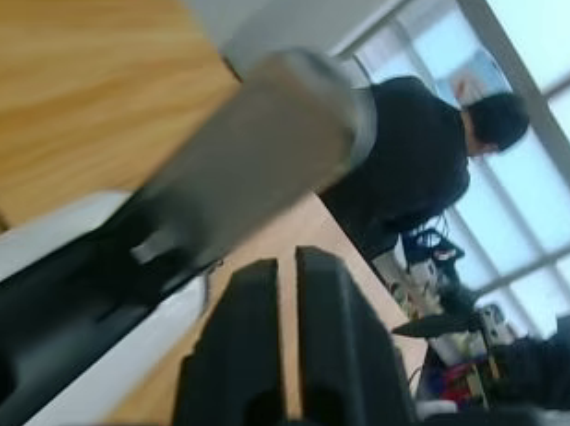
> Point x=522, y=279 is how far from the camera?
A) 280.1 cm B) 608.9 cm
A
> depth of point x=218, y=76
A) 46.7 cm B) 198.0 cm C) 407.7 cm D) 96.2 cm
D
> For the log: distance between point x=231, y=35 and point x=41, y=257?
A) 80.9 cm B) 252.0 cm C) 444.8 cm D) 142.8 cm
B
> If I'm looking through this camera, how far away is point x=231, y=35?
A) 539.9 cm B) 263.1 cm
B
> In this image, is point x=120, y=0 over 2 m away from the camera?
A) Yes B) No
B
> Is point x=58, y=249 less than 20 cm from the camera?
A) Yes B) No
B
